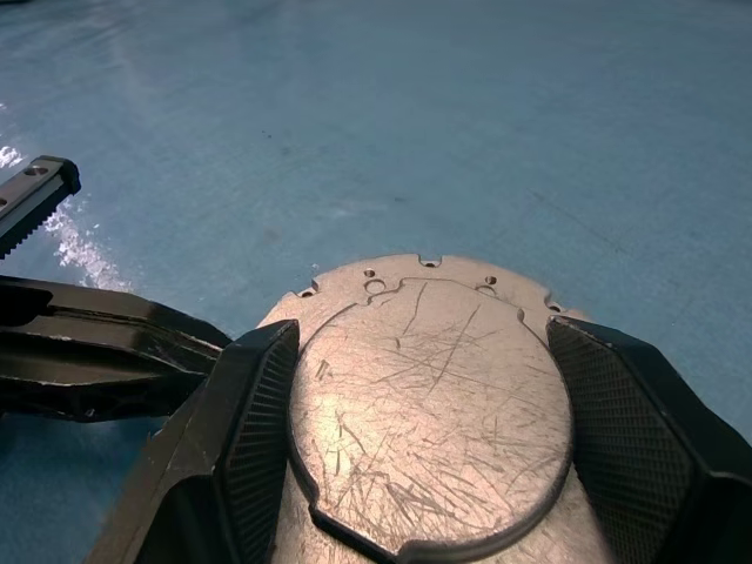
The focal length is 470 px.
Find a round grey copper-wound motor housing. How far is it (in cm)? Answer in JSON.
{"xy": [431, 431], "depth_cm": 8.4}
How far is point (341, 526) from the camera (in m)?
0.073
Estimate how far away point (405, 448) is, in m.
0.082
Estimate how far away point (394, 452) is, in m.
0.082
